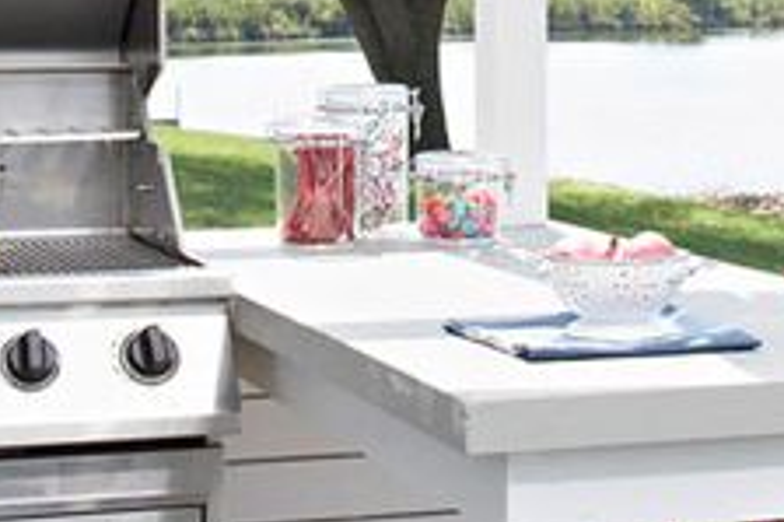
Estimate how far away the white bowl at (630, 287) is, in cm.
268.6
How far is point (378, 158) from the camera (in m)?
3.691
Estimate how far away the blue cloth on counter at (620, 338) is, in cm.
259.6
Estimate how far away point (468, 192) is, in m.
3.670
